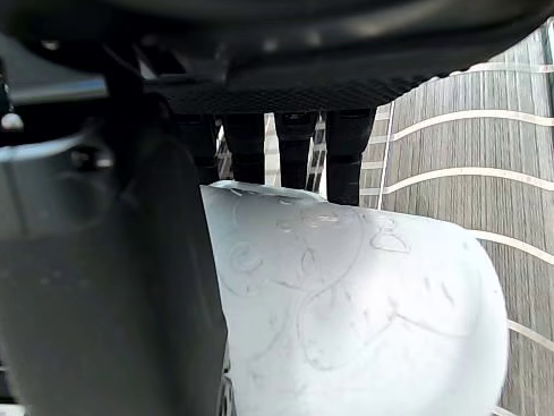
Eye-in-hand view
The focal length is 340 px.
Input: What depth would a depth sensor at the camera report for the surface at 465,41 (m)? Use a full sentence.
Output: From the viewpoint of this photo, the surface at 465,41 is 0.053 m away.
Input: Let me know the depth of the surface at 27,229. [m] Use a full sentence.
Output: From the viewpoint of this photo, the surface at 27,229 is 0.043 m away.
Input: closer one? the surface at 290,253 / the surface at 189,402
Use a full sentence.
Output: The surface at 290,253 and the surface at 189,402 differ in depth, and the closer of them is the surface at 189,402.
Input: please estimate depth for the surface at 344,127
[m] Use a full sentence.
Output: The surface at 344,127 lies at roughly 0.113 m from the camera.
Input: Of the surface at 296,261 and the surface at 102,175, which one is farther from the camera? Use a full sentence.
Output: When the surface at 102,175 and the surface at 296,261 are compared by camera distance, the farther is the surface at 296,261.
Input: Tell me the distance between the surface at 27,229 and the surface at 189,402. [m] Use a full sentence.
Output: The Euclidean distance from the surface at 27,229 to the surface at 189,402 measures 0.040 m.
